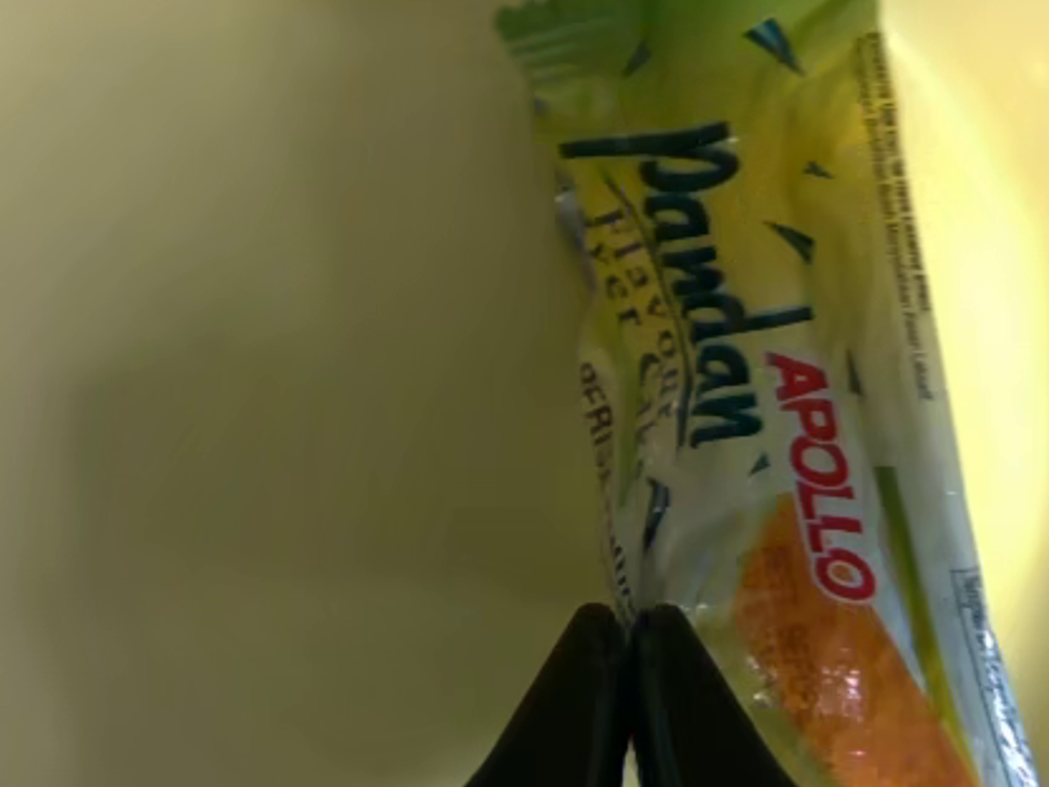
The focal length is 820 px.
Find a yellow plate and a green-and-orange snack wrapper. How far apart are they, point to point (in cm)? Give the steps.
Yellow plate: at (187, 281), depth ≈ 9.3 cm
Green-and-orange snack wrapper: at (780, 432), depth ≈ 8.9 cm
Offset in the image plane ≈ 6.9 cm
Depth offset = 9.3 - 8.9 = 0.4 cm
Straight-line distance = √(offset in the image plane² + depth offset²) = √(6.9² + 0.4²) = 6.9 cm
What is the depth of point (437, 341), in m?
0.100
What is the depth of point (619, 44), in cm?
9.3
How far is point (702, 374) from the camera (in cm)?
9.0
